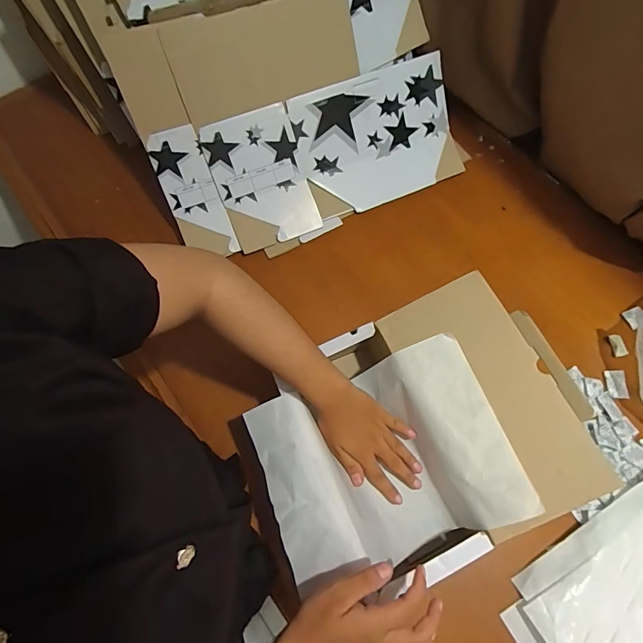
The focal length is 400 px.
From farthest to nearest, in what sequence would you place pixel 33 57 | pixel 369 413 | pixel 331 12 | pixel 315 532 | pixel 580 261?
1. pixel 33 57
2. pixel 580 261
3. pixel 331 12
4. pixel 369 413
5. pixel 315 532

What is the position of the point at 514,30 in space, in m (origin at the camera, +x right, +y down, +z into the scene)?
(0.292, -0.441, 0.613)

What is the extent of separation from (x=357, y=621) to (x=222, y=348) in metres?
0.391

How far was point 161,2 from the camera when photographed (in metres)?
0.523

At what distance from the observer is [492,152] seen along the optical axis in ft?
2.458

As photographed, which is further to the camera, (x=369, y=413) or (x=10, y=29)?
(x=10, y=29)

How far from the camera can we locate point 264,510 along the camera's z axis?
20.36 inches

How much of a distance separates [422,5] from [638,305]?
1.898 ft

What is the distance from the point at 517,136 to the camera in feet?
2.492

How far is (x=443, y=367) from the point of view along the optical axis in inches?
18.79

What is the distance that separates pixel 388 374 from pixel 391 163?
0.394m

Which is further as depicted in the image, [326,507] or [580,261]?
[580,261]

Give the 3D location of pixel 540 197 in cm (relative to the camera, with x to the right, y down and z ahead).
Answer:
(38.7, -22.0, 71.4)

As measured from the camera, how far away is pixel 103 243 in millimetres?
306

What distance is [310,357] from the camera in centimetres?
43.7

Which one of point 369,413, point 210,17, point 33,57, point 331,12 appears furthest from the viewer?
point 33,57

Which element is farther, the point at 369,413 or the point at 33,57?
the point at 33,57

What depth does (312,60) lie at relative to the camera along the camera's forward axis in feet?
2.206

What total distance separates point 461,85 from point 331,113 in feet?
0.788

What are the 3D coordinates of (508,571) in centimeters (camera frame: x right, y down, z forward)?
(23.4, 31.4, 50.6)

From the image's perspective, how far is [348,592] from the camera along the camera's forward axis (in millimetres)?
364

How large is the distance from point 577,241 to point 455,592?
1.869 ft

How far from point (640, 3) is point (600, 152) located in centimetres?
21.2
